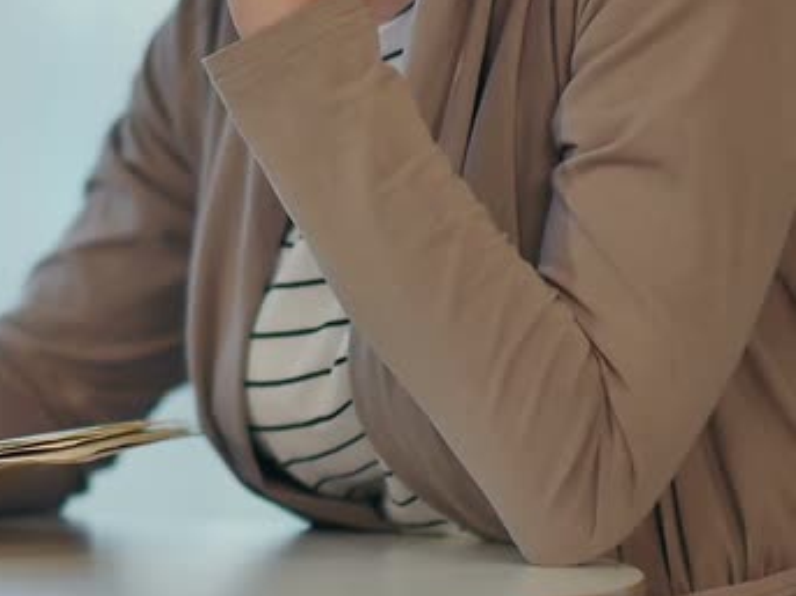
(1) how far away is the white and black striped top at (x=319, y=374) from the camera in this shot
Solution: About 6.2 feet.
